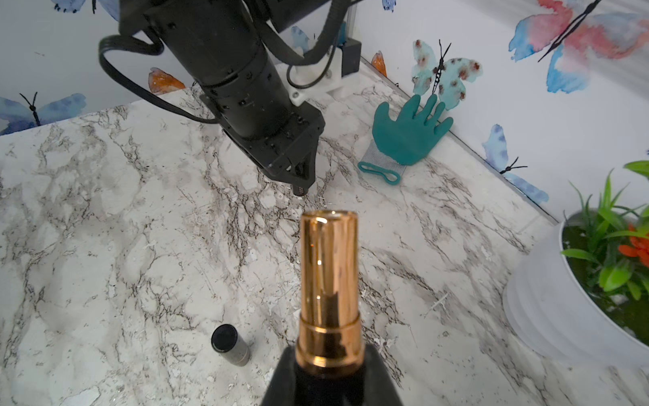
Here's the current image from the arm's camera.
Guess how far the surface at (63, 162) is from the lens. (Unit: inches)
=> Roughly 14.8 inches
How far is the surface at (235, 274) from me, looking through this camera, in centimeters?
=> Roughly 31.0 centimeters
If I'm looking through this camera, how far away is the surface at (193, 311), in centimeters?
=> Roughly 28.3 centimeters
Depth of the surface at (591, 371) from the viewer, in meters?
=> Roughly 0.289 meters
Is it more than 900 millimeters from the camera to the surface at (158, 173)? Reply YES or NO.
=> NO
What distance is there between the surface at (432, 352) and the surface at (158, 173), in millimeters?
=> Roughly 407 millimeters
